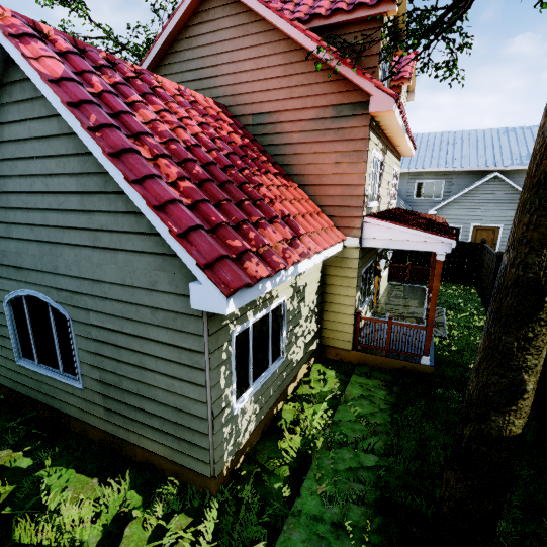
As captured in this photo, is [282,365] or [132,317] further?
[282,365]

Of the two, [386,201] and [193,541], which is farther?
[386,201]

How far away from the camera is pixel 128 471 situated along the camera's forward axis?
4962 mm

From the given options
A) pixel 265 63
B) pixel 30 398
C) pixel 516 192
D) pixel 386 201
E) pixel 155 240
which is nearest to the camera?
pixel 155 240

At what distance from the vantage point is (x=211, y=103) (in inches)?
317

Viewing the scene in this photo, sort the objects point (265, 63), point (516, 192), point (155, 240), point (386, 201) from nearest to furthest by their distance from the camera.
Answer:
point (155, 240)
point (265, 63)
point (386, 201)
point (516, 192)

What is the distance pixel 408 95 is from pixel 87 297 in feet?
46.0

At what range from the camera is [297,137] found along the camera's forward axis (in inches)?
319

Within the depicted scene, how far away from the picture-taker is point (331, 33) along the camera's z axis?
7.74 metres

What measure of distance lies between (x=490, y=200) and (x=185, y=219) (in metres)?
22.9

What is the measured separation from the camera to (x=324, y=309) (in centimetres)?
872

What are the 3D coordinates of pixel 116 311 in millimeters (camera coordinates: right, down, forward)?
(-2304, 571, 4729)

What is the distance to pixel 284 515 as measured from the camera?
4.44 m

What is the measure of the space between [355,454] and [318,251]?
3.64 m

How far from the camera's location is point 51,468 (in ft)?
17.1

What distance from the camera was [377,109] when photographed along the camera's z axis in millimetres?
6984

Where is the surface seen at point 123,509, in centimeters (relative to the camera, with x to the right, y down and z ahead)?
(-214, 338, 450)

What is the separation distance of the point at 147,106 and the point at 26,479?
20.3ft

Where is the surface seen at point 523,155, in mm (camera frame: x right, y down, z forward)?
(17077, -8051, 22521)

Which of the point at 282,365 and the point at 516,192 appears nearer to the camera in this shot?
the point at 282,365

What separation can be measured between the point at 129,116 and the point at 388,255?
1041 cm

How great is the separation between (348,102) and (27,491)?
939 cm

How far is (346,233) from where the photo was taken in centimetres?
805
